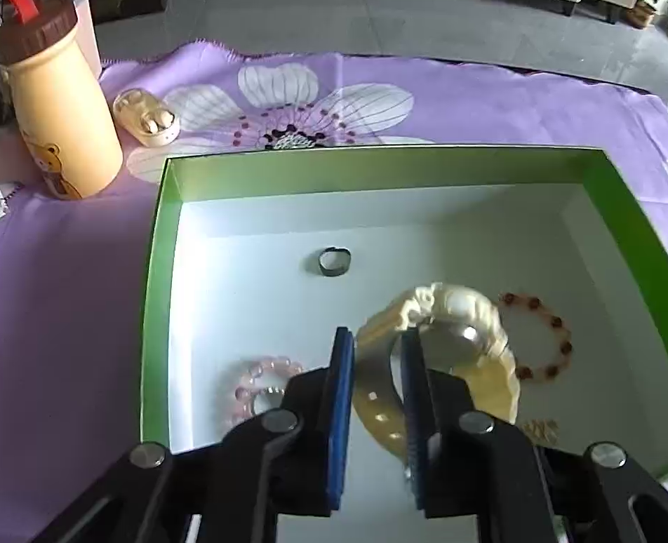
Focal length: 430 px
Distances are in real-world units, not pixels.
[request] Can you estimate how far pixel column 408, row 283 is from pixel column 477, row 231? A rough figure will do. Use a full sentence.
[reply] In the real scene, pixel column 477, row 231 and pixel column 408, row 283 are separated by 7 centimetres, point to point.
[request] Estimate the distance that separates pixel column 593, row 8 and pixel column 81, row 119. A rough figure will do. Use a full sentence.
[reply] In the real scene, pixel column 593, row 8 and pixel column 81, row 119 are separated by 242 centimetres, point to point.
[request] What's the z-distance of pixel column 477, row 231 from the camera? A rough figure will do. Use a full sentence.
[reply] The distance between the lens and pixel column 477, row 231 is 29 centimetres.
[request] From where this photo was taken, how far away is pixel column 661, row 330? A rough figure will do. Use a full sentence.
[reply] Seen from the camera, pixel column 661, row 330 lies at a depth of 20 centimetres.
